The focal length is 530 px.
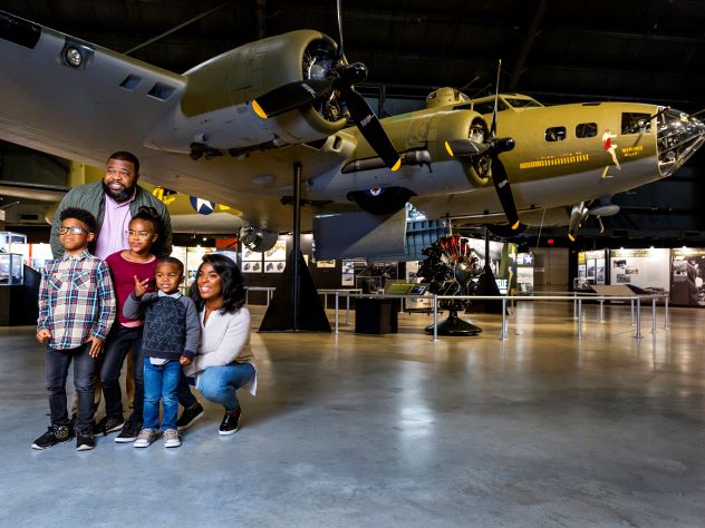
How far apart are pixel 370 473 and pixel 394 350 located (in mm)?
5566

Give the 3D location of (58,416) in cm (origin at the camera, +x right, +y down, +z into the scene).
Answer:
(-190, 98, 341)

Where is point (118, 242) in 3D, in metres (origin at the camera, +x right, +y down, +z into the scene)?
(-1.63, -0.15, 3.69)

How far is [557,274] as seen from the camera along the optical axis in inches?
1383

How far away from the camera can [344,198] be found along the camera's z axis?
11171mm

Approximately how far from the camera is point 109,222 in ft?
12.0

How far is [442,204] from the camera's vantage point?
12008 mm

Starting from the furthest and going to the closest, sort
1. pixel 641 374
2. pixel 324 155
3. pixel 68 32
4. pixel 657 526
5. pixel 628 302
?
pixel 628 302 → pixel 68 32 → pixel 324 155 → pixel 641 374 → pixel 657 526

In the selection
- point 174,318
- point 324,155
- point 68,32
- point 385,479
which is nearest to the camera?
point 385,479

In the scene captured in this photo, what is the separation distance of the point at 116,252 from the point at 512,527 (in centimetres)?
294

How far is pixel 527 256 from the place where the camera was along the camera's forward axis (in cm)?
2846

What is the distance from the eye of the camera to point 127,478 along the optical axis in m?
2.83

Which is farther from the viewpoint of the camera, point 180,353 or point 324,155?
point 324,155

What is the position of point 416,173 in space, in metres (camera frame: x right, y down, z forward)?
(1.21, -1.71, 9.87)

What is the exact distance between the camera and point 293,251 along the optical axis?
10439 millimetres

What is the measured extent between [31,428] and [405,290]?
8.05 m

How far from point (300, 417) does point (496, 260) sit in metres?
19.2

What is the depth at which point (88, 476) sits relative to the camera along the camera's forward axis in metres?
2.86

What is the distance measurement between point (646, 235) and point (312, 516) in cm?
2949

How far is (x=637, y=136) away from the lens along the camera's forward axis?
30.9 feet

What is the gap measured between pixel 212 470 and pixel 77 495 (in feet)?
2.21

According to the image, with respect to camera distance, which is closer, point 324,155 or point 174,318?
point 174,318

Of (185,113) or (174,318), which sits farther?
(185,113)
